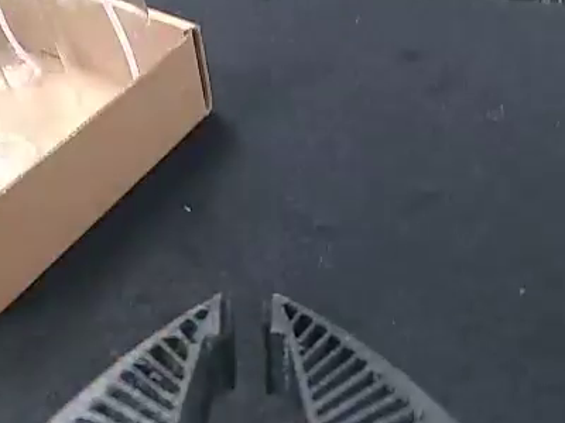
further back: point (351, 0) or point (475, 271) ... point (351, 0)
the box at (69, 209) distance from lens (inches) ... 10
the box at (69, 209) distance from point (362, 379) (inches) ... 7
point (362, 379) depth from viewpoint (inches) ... 4
